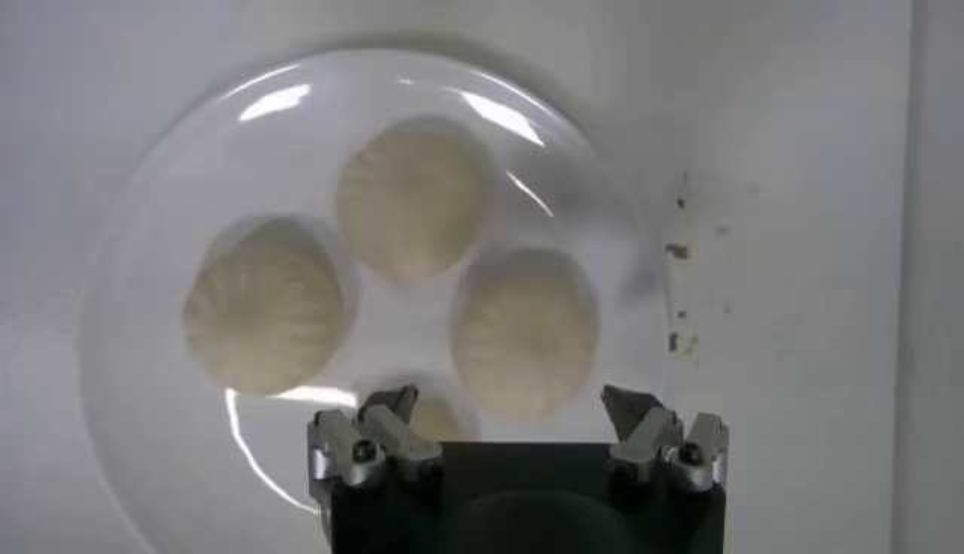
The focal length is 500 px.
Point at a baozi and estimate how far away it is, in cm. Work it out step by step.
Pixel: (410, 196)
Opposite edges: (360, 254), (469, 145)
Span in pixels = √((469 - 360)² + (254 - 145)²) = 154 px
True span ≈ 8.7 cm
Depth = focal length · true span / span in pixels = 500 · 8.7 / 154 = 28.2 cm
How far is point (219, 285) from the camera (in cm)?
25.5
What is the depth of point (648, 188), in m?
0.308
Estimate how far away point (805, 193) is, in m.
0.321
